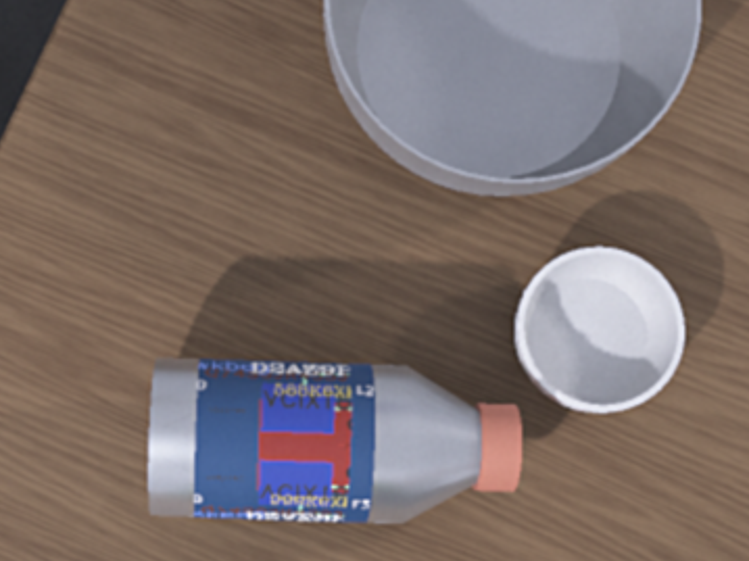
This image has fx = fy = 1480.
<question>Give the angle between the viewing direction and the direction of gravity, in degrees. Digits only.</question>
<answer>13</answer>
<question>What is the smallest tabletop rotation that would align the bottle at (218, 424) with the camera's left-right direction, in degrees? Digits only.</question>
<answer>1</answer>
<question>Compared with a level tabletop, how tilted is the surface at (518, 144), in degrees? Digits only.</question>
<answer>0</answer>
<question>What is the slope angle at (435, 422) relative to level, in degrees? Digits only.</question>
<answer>34</answer>
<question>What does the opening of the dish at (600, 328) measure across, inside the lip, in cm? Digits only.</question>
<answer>5.4</answer>
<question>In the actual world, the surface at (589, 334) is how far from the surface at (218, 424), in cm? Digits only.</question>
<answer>14.9</answer>
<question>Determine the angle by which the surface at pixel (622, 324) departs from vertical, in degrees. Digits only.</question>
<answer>90</answer>
